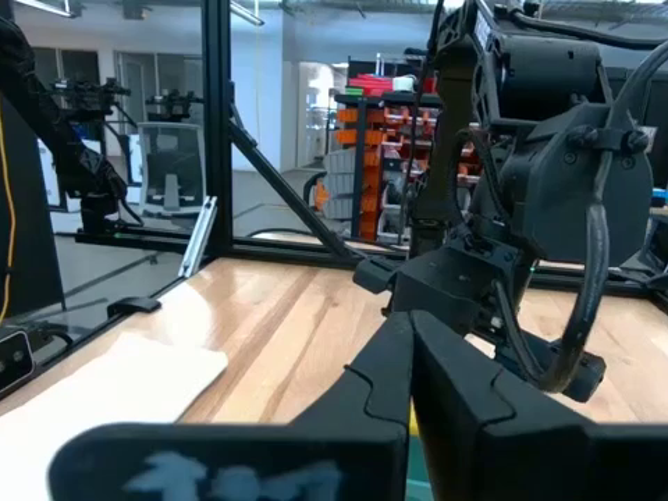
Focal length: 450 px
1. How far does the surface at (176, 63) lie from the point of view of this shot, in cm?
459.7
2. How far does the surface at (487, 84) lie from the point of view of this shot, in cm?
27.7
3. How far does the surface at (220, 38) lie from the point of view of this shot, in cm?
71.2
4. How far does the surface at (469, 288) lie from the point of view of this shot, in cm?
25.3
